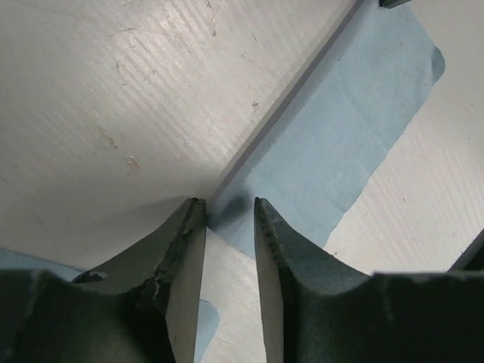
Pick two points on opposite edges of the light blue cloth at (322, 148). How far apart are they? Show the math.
Real size ≈ 13.9 cm
Edge pixels: (246, 254), (415, 19)
Size in pixels = sqrt((415 - 246)^2 + (254 - 19)^2) = 289 px
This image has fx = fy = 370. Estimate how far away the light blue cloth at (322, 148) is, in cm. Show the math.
Depth = focal length * real size / size in pixels = 370 * 13.9 / 289 = 17.8 cm
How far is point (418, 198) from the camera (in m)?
0.209
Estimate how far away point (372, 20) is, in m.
0.169
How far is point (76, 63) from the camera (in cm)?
12.4
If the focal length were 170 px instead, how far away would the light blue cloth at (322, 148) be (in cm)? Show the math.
Depth = focal length * real size / size in pixels = 170 * 13.9 / 289 = 8.2 cm
